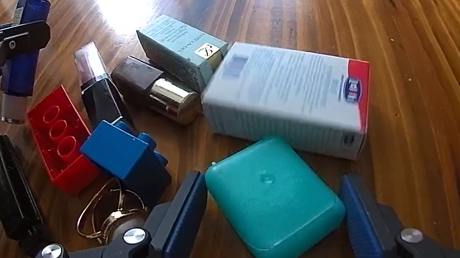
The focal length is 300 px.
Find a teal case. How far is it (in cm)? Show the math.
Location: (276, 203)
Opposite edges: (232, 227), (312, 169)
Apparent size = sqrt((312 - 232)^2 + (227 - 169)^2) = 99 px
True size ≈ 3.8 cm
Depth = focal length * true size / apparent size = 300 * 3.8 / 99 = 11.5 cm
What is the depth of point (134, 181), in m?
0.107
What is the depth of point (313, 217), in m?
0.100
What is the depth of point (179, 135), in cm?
15.2
